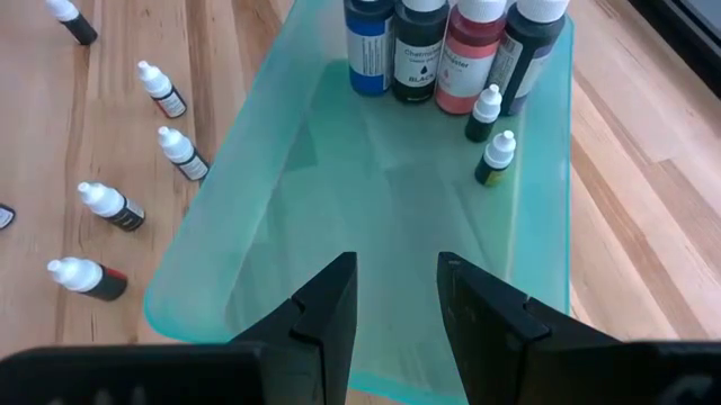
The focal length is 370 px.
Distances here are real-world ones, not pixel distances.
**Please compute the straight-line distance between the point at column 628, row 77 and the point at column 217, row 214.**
About 34.5 cm

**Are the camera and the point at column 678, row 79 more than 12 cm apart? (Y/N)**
Y

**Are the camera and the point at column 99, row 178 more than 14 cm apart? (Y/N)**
Y

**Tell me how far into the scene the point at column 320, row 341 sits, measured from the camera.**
About 6.0 cm

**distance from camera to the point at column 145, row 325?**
About 22.5 cm

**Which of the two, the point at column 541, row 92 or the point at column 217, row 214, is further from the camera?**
The point at column 541, row 92

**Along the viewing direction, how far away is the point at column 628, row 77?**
About 30.3 cm

